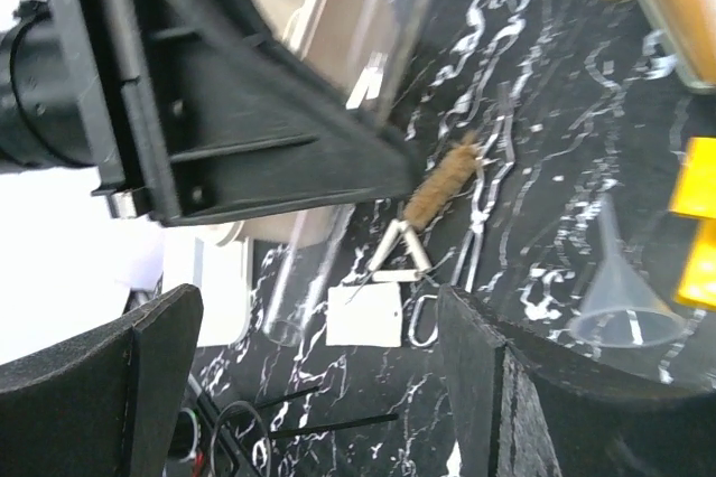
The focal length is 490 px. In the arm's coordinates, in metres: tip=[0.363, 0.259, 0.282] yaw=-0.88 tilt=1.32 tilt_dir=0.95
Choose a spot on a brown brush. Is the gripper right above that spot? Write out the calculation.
Brown brush: pixel (444, 181)
Spot straight below the gripper: (601, 350)
Error right in the picture ≈ -0.096 m
Error up in the picture ≈ 0.151 m
Picture right, in the arm's axes = (cos(yaw), sin(yaw)) = (cos(-0.88), sin(-0.88)) = (0.637, -0.771)
Picture up, in the arm's axes = (-sin(yaw), cos(yaw)) = (0.771, 0.637)
Move = error right × picture right + error up × picture up = -0.096 × (0.637, -0.771) + 0.151 × (0.771, 0.637) = (0.055, 0.170) m
Target = tip + move = (0.363, 0.259) + (0.055, 0.170) = (0.418, 0.429) m
Length of the move = √(0.055² + 0.170²) = 0.179 m
Lined up (within 0.02 m)? 0.179 ≥ 0.02, so no
